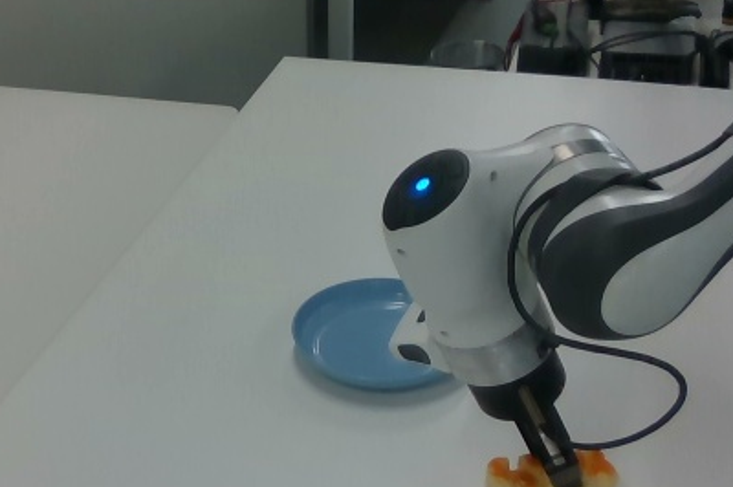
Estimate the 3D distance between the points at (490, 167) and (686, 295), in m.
0.154
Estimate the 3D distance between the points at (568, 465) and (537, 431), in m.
0.037
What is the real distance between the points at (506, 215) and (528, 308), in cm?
8.0
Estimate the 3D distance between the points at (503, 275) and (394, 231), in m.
0.085
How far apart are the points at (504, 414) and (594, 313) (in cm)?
19.1
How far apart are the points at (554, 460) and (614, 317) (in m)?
0.211
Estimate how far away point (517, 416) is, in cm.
89.1
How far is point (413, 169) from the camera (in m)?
0.791
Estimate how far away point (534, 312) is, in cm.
82.8
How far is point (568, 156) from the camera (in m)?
0.768
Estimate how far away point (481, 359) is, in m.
0.839
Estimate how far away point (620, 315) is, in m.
0.712
